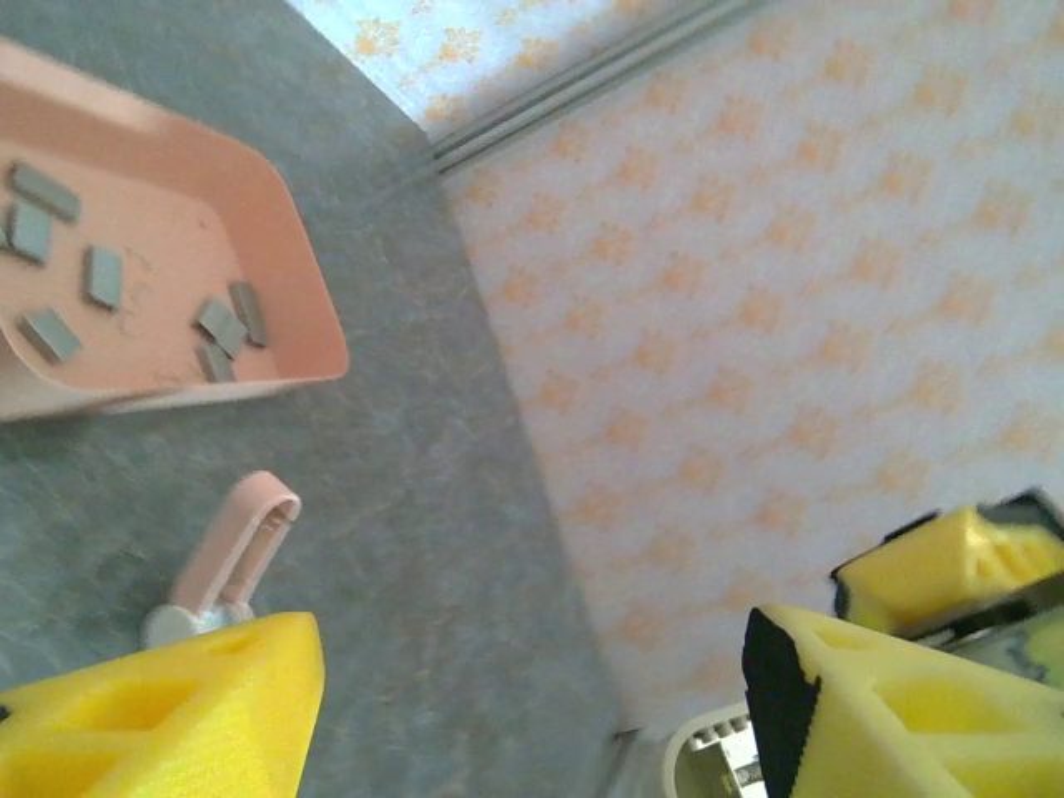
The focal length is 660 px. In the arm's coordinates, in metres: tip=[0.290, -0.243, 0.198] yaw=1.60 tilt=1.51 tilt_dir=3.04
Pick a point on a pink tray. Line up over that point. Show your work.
Pink tray: at (197, 215)
Where the gripper would land: left of the image
Error right in the image ≈ -0.053 m (measured in the arm's xy plane; from this camera angle, the point appears right of the landing spot)
Error up in the image ≈ 0.285 m
Image right, in the arm's axes = (cos(yaw), sin(yaw)) = (cos(1.60), sin(1.60)) = (-0.029, 1.000)
Image up, in the arm's axes = (-sin(yaw), cos(yaw)) = (-1.000, -0.029)
Move = error right × image right + error up × image up = -0.053 × (-0.029, 1.000) + 0.285 × (-1.000, -0.029) = (-0.283, -0.061) m
Target = tip + move = (0.290, -0.243) + (-0.283, -0.061) = (0.007, -0.304) m
Length of the move = √((-0.283)² + (-0.061)²) = 0.289 m
Lined up to begin with (within 0.02 m)? 0.289 ≥ 0.02, so no
